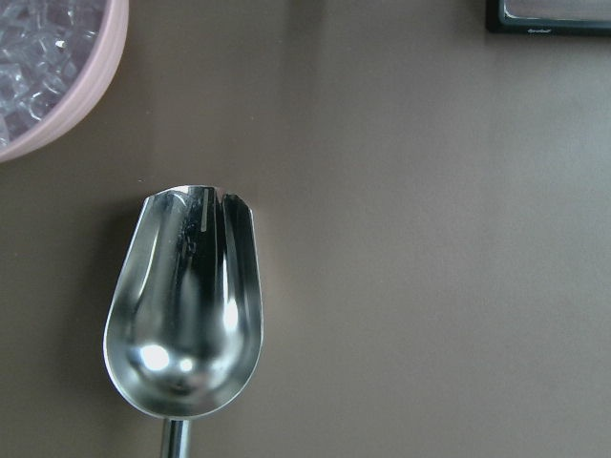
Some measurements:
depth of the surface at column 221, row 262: 0.298 m
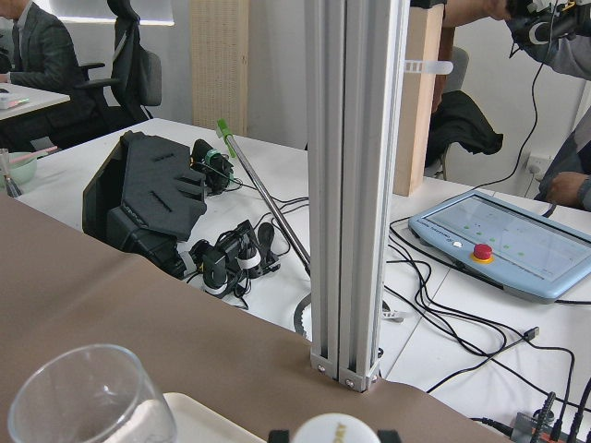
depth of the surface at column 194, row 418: 0.413 m
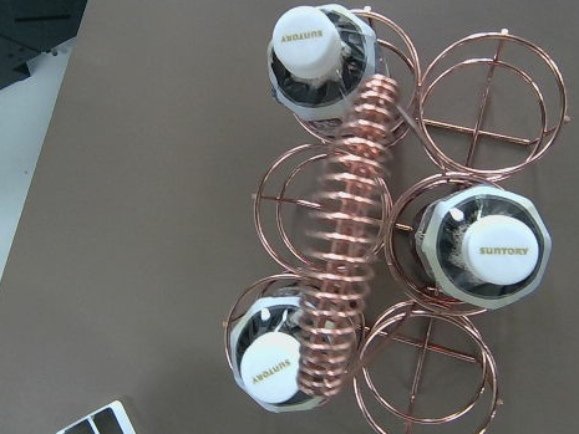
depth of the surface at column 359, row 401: 0.478 m
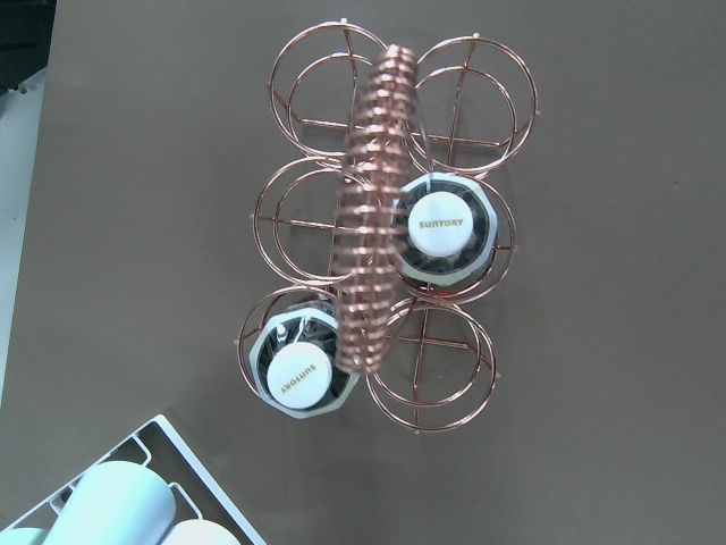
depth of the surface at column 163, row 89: 0.466 m
